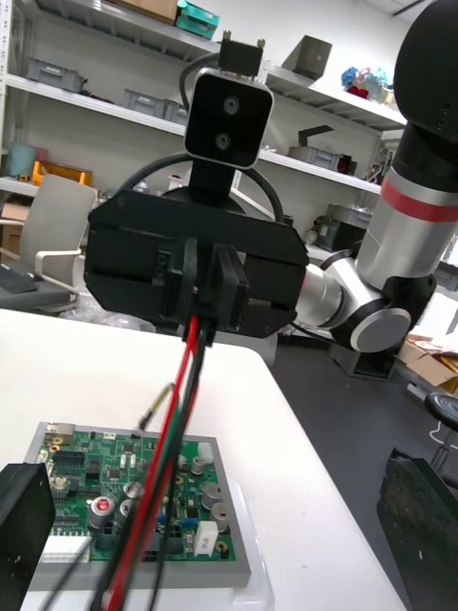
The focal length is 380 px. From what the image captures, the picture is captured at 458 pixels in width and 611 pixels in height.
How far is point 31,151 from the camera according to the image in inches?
92.90

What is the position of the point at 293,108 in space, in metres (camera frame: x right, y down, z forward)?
(0.523, -1.519, 2.882)

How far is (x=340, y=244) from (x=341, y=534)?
2718mm

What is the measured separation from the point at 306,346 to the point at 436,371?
99.2 centimetres

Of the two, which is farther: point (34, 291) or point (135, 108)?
point (135, 108)

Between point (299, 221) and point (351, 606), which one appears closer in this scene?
point (351, 606)

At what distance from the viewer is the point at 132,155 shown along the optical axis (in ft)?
8.909

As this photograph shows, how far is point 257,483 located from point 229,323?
1.738ft

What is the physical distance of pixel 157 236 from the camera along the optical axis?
0.198m

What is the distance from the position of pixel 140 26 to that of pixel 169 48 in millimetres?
291

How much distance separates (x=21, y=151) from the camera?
2.339 m

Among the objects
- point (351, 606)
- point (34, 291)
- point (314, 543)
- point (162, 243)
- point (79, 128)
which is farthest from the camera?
point (79, 128)

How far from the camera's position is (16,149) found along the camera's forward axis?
2.330 metres

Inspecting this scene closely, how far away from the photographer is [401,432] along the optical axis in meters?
2.207

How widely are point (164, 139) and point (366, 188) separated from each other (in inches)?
61.04

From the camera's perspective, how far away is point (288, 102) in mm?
2863

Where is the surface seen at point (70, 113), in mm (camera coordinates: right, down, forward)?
(-1073, -1318, 2556)

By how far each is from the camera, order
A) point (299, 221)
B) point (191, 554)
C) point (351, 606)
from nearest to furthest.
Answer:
point (191, 554)
point (351, 606)
point (299, 221)

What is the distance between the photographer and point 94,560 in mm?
270

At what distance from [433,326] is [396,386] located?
21.64 inches

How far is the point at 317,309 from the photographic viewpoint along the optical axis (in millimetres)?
412

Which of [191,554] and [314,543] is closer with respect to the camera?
[191,554]

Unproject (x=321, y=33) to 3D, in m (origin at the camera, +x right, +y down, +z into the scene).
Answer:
(0.675, -1.918, 2.623)
